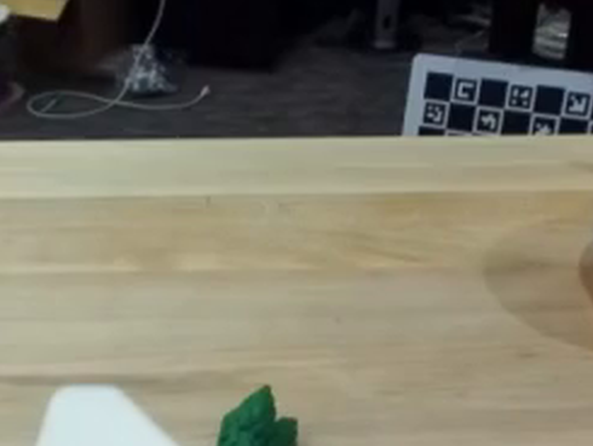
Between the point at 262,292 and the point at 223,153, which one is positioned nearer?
the point at 262,292

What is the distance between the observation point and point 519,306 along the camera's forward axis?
0.499m

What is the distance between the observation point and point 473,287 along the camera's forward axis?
1.694ft

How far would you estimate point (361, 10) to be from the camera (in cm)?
377.9

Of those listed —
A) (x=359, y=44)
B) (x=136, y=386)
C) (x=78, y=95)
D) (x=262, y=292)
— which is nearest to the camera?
(x=136, y=386)

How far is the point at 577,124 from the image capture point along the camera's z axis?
1.677 metres

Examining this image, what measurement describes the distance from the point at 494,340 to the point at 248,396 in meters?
0.138

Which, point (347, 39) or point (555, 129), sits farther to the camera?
point (347, 39)

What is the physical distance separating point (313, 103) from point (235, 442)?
9.521ft

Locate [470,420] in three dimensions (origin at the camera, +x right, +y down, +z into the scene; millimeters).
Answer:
(83, 95, 419)

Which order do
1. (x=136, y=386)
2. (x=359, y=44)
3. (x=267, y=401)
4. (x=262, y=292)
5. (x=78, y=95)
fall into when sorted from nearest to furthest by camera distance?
(x=267, y=401), (x=136, y=386), (x=262, y=292), (x=78, y=95), (x=359, y=44)

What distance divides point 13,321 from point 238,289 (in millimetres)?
128

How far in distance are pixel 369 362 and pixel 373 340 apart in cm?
1.9

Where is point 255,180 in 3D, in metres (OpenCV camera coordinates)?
(-0.029, -0.030, 0.627)

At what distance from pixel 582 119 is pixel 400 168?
113.8 centimetres

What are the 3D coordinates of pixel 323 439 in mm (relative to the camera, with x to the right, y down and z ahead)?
(12, 102, 408)

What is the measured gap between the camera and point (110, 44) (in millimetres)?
3454

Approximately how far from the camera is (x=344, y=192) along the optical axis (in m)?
0.613

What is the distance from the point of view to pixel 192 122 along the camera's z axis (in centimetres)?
308.7

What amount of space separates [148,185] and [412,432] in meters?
0.290

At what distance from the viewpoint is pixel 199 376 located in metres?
0.447

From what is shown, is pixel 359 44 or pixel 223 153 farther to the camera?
pixel 359 44

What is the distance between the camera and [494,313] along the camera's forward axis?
49.3cm
